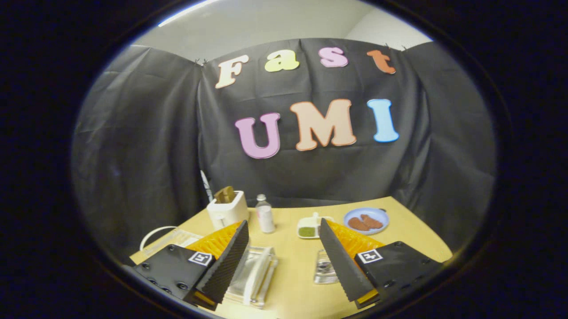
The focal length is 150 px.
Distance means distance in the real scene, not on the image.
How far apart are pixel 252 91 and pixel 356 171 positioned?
36.57 inches

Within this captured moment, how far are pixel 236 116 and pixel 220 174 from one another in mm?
505

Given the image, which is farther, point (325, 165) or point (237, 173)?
point (237, 173)

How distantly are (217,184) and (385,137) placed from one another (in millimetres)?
1244

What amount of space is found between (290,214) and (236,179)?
51.8cm

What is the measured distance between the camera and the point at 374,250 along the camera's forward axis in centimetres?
6.6

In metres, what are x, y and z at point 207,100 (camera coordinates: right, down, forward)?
(-0.638, -0.588, 0.919)

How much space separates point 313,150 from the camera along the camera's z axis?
876mm

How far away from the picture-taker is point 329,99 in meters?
0.792

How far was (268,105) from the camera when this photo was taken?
0.872 meters

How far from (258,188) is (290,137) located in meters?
0.456

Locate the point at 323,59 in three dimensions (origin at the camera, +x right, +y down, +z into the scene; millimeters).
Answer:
(254, -864, 736)

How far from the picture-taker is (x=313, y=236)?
47.8 cm

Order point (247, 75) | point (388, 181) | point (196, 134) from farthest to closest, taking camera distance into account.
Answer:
1. point (196, 134)
2. point (247, 75)
3. point (388, 181)

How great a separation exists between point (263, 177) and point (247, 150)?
235mm

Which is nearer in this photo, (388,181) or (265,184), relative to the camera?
(388,181)

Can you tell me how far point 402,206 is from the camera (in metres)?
0.551

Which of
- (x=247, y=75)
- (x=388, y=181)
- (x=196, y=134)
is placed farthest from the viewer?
(x=196, y=134)

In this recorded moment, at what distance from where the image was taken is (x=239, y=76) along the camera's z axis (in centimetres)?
87.0

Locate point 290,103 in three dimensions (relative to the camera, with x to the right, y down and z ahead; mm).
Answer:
(16, -451, 841)

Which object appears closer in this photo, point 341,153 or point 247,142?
point 341,153

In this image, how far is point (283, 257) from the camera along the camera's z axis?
1.288ft

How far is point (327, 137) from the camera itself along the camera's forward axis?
2.753 feet
